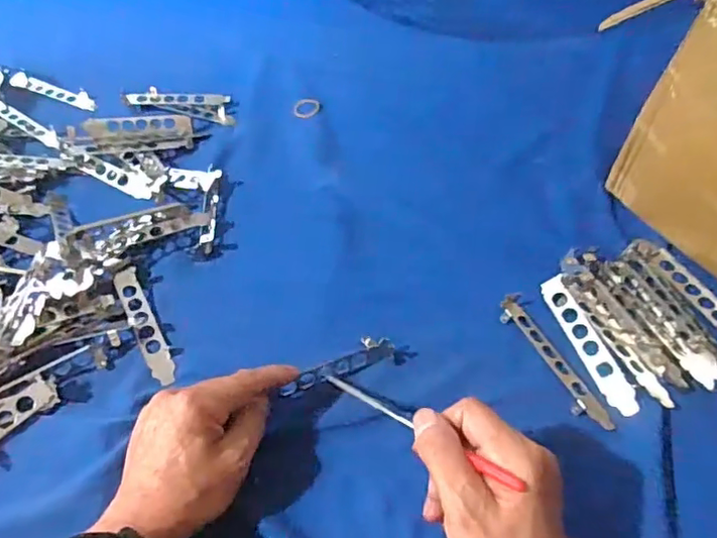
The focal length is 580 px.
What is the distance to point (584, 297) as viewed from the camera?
0.508 m

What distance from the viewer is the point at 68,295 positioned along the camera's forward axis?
47.9 cm

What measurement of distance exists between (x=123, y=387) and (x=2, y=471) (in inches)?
3.84

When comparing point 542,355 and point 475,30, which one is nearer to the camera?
point 542,355

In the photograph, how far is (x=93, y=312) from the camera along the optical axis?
48.0cm

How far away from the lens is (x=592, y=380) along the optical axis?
45.6 centimetres

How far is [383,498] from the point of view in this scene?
39.4 cm

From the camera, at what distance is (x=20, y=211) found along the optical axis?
21.85 inches

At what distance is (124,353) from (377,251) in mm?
235

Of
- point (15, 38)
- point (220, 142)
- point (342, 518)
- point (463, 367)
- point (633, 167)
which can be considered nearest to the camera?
point (342, 518)

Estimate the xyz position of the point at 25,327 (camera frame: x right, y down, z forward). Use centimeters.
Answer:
(-26.9, 4.7, 45.3)

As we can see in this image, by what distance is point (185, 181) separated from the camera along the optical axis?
57.2cm

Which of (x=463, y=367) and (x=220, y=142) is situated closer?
(x=463, y=367)

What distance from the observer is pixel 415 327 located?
488 mm

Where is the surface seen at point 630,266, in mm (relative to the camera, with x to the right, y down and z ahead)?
(231, -2, 516)

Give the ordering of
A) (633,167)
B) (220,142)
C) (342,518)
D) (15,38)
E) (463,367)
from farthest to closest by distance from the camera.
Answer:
1. (15,38)
2. (220,142)
3. (633,167)
4. (463,367)
5. (342,518)

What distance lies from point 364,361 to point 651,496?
20.9 centimetres

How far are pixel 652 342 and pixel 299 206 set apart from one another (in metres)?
0.325

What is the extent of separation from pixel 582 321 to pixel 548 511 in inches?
8.20

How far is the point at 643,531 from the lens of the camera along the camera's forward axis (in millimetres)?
384

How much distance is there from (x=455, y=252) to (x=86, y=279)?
1.074ft

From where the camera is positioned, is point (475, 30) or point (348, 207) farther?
point (475, 30)

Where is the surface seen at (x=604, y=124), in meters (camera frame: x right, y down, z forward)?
(0.259, -0.153, 0.638)
